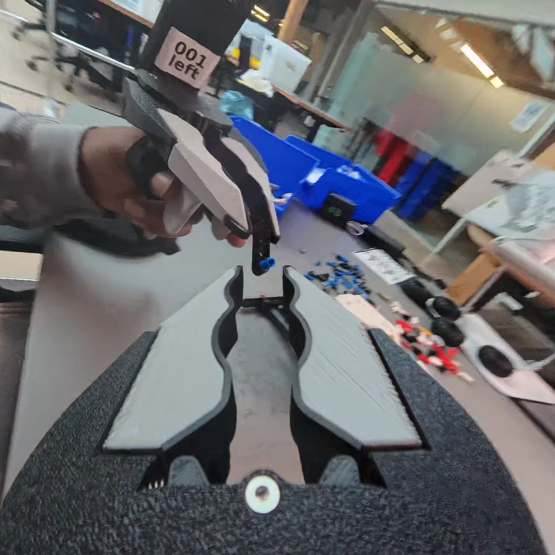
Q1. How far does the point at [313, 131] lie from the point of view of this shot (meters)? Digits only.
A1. 3.57

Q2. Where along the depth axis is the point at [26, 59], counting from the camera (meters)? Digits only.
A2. 2.84

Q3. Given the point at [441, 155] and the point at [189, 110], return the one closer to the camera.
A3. point at [189, 110]

